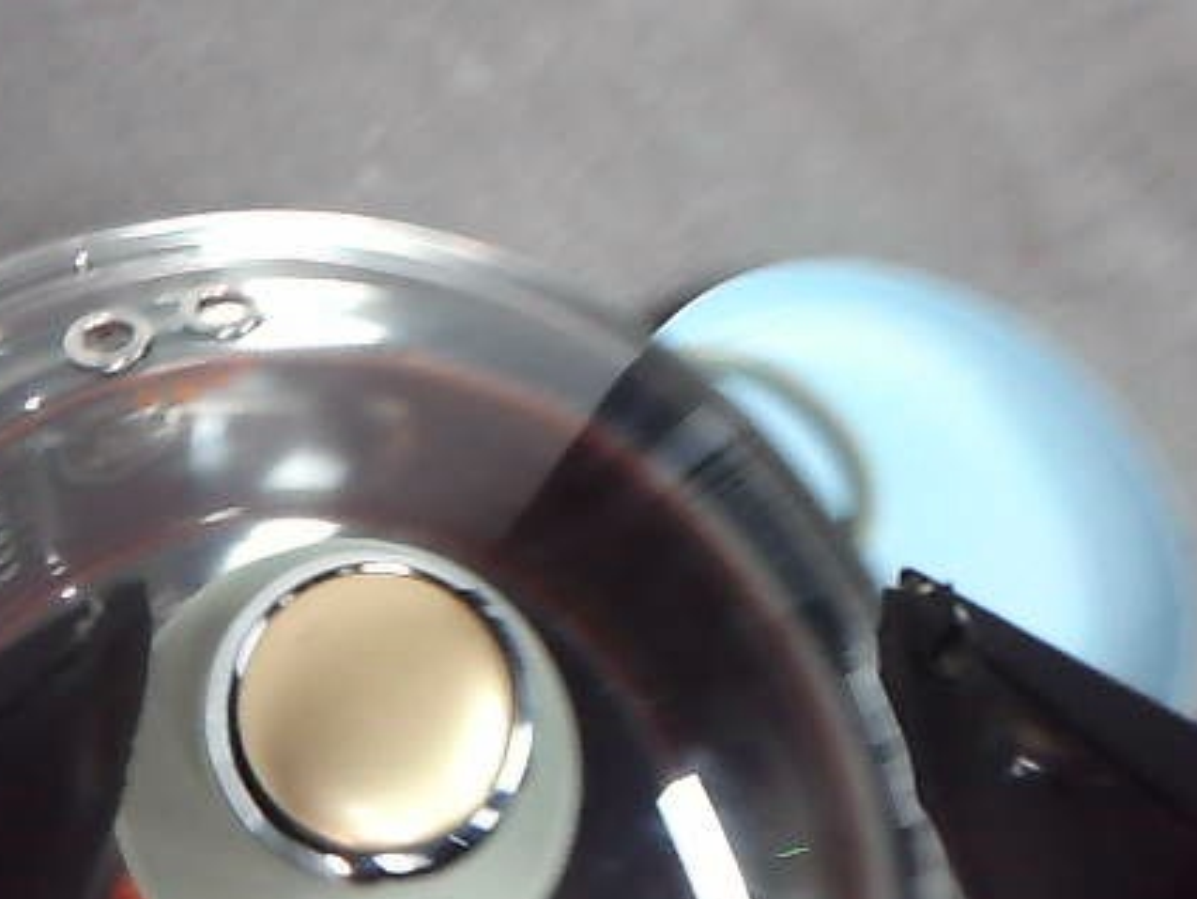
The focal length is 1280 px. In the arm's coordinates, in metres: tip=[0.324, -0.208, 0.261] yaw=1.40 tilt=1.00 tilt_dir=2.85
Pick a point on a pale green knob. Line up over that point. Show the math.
Pale green knob: pixel (361, 765)
Going straight down, the gripper lands at: (448, 788)
Error right in the image: about -0.013 m
Error up in the image: about 0.003 m
Image right, in the arm's axes = (cos(yaw), sin(yaw)) = (cos(1.40), sin(1.40)) = (0.170, 0.985)
Image up, in the arm's axes = (-sin(yaw), cos(yaw)) = (-0.985, 0.170)
Move = error right * image right + error up * image up = -0.013 * (0.170, 0.985) + 0.003 * (-0.985, 0.170) = (-0.005, -0.012) m
New position = tip + move = (0.324, -0.208) + (-0.005, -0.012) = (0.319, -0.220) m
Distance to move = sqrt((-0.005)^2 + (-0.012)^2) = 0.013 m
Lined up before the move (within 0.02 m)? 0.013 < 0.02, so yes
